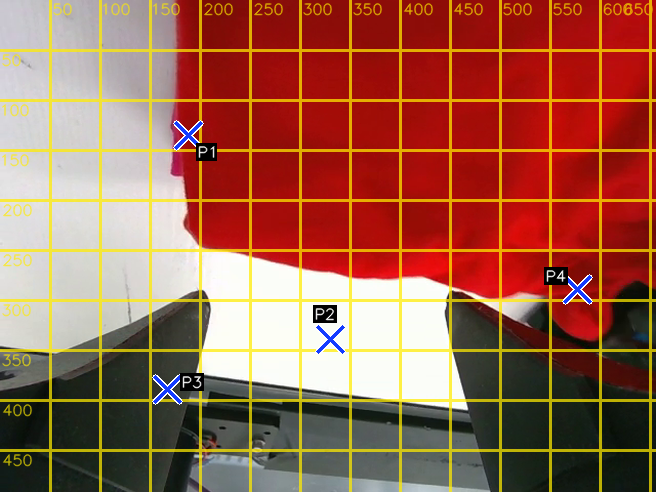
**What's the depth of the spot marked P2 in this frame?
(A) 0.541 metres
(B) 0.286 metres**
(B) 0.286 metres

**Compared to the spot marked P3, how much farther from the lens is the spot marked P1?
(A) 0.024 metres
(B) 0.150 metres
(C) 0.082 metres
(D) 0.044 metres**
(D) 0.044 metres

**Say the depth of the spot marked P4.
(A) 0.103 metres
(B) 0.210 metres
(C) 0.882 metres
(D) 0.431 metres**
(B) 0.210 metres

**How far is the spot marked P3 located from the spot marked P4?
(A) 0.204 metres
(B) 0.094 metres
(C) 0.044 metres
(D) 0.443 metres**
(A) 0.204 metres

